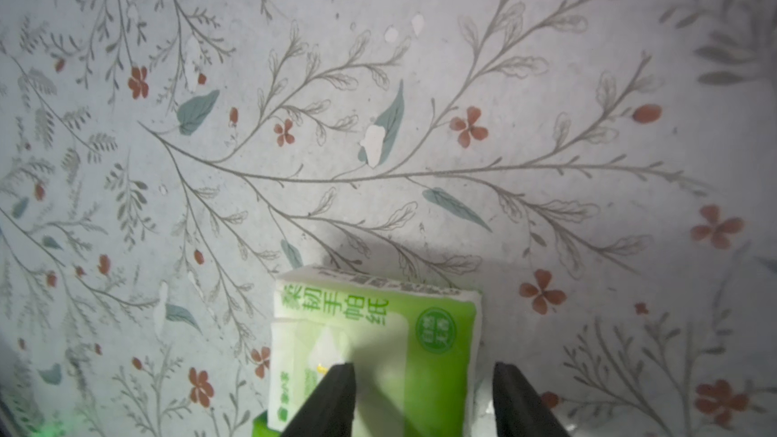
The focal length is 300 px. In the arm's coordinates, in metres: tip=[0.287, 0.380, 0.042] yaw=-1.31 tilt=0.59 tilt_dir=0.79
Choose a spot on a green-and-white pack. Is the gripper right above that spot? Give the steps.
Green-and-white pack: pixel (404, 330)
Where the gripper would land: (424, 384)
Offset right in the image ≈ -0.005 m
Offset up in the image ≈ 0.016 m
Image right, in the arm's axes = (cos(yaw), sin(yaw)) = (cos(-1.31), sin(-1.31)) = (0.258, -0.966)
Image up, in the arm's axes = (-sin(yaw), cos(yaw)) = (0.966, 0.258)
Move = offset right · image right + offset up · image up = -0.005 · (0.258, -0.966) + 0.016 · (0.966, 0.258) = (0.014, 0.009) m
Target = tip + move = (0.287, 0.380) + (0.014, 0.009) = (0.301, 0.389) m
Length of the move = √(0.014² + 0.009²) = 0.017 m
Lined up (within 0.02 m)? 0.017 < 0.02, so yes
